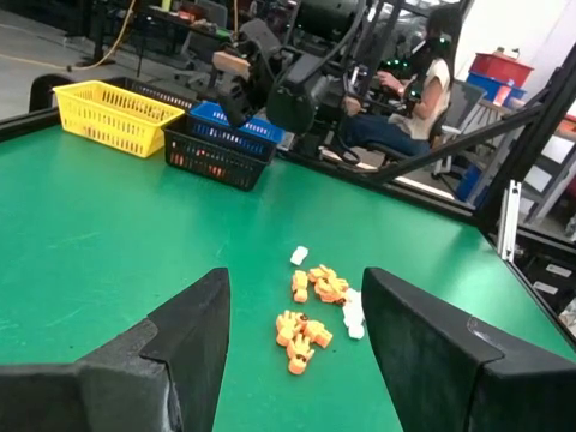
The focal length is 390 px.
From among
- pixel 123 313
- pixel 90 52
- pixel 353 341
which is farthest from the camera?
pixel 90 52

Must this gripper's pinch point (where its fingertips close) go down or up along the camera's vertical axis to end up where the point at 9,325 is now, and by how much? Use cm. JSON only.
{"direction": "down", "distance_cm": 5.4}

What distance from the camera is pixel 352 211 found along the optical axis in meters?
0.636

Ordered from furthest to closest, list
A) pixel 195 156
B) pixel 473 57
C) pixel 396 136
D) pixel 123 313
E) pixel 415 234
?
1. pixel 473 57
2. pixel 396 136
3. pixel 415 234
4. pixel 195 156
5. pixel 123 313

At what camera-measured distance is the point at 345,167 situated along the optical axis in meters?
0.772

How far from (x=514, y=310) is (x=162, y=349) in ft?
1.870

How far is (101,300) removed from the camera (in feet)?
0.966

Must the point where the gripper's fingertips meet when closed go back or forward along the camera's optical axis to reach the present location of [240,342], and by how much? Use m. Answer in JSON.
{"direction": "forward", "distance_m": 0.197}

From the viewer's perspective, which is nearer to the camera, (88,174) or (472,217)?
(88,174)

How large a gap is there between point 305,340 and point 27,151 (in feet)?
1.330

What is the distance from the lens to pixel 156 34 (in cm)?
435.5

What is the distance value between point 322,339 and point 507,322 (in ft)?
0.938

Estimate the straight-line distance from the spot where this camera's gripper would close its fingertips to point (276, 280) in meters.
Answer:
0.293

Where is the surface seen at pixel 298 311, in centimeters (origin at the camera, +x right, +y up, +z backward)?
(0.9, -9.0, -36.5)

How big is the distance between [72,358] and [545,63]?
176.33 inches

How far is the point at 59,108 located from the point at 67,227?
0.851 feet

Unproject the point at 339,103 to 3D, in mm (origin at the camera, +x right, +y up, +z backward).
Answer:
(86, 192, -672)

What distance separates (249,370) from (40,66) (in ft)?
13.031

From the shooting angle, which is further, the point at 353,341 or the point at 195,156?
the point at 195,156

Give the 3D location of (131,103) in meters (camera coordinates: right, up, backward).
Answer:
(-0.254, 0.181, -0.611)

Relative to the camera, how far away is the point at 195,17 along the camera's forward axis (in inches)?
143.26

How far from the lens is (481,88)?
3.594 metres

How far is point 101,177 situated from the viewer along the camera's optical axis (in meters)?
0.463

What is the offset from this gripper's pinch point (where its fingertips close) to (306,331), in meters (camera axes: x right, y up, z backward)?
(0.013, -0.079, -0.222)

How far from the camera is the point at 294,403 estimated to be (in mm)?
274

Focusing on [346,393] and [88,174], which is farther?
[88,174]

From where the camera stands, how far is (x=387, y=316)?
9.0 centimetres
